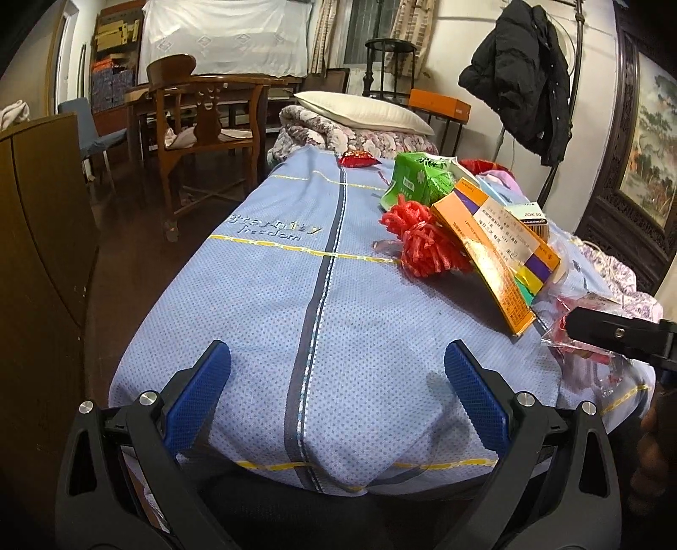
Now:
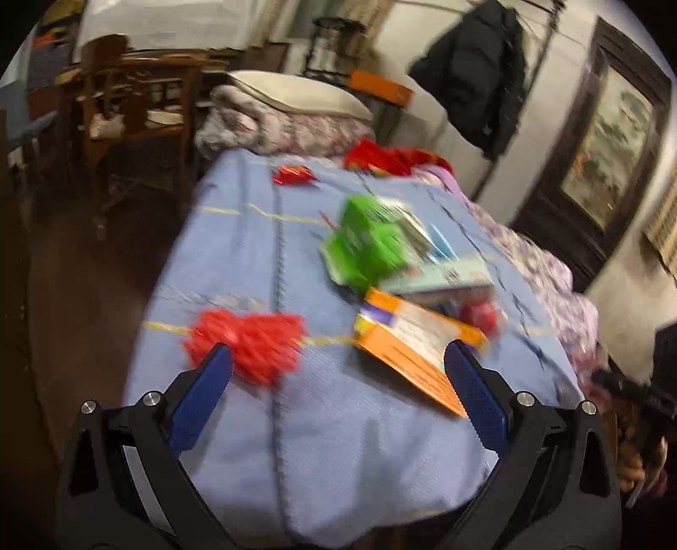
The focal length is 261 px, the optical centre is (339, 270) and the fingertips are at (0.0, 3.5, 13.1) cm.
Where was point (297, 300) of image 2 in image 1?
[355, 231]
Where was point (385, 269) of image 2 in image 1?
[439, 197]
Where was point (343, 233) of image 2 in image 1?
[399, 183]
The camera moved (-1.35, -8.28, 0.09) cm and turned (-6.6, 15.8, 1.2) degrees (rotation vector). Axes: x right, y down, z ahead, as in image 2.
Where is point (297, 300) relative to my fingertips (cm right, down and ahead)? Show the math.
In image 1: (355, 231)
Lens distortion: small
Without the rotation = (355, 231) rotated by (6.6, -15.8, -1.2) degrees = (280, 199)
Disparity in y = 199 - 300 = -101 px
Pixels from centre = 199 - 270 = -71 px
Depth = (focal length * move down - pixels from centre * move ahead) / disparity = (261 * (-8.28) - (-71) * 0.09) / (-101) = (-2161.08 - (-6.39)) / (-101) = -2154.69 / (-101) = 21.3 cm
Right of the camera = (x - centre x) * depth / focal length = (297 - 339) * 21.3 / 261 = -3.4 cm
Down from the camera = (y - centre y) * depth / focal length = (300 - 270) * 21.3 / 261 = 2.4 cm
From the fingertips = (right, down, depth) - fingertips = (-3.4, 2.4, 21.3) - (0.0, 3.5, 13.1) = (-3.4, -1.1, 8.2) cm
Is that point where the fingertips would close? no
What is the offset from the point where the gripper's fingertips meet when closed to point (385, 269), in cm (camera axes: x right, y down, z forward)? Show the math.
In image 1: (439, 197)
Lens distortion: small
Without the rotation = (439, 197) rotated by (6.6, -15.8, -1.2) degrees = (363, 168)
Disparity in y = 168 - 269 = -101 px
Pixels from centre = 168 - 270 = -102 px
Depth = (focal length * move down - pixels from centre * move ahead) / disparity = (261 * (-8.28) - (-102) * 0.09) / (-101) = (-2161.08 - (-9.18)) / (-101) = -2151.9 / (-101) = 21.3 cm
Right of the camera = (x - centre x) * depth / focal length = (385 - 339) * 21.3 / 261 = 3.8 cm
Down from the camera = (y - centre y) * depth / focal length = (269 - 270) * 21.3 / 261 = -0.1 cm
From the fingertips = (right, down, depth) - fingertips = (3.8, -0.1, 21.3) - (0.0, 3.5, 13.1) = (3.8, -3.6, 8.2) cm
Is that point where the fingertips would close? no
